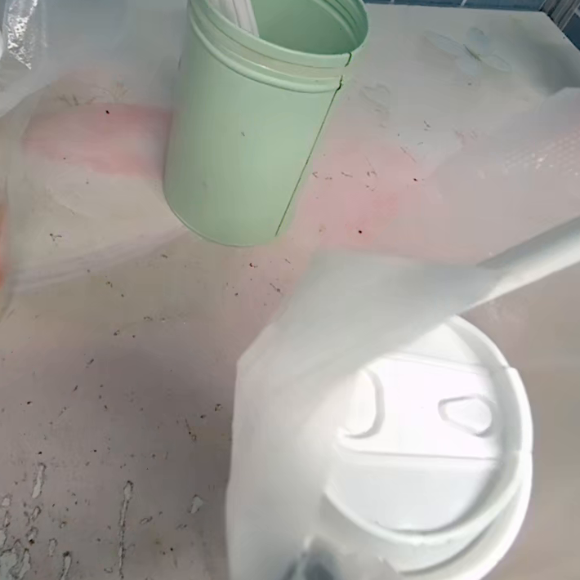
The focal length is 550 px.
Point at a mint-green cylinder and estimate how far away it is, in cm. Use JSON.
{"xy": [256, 86], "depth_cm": 31.1}
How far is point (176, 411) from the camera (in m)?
0.32
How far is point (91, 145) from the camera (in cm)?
41.4
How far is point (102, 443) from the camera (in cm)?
30.2
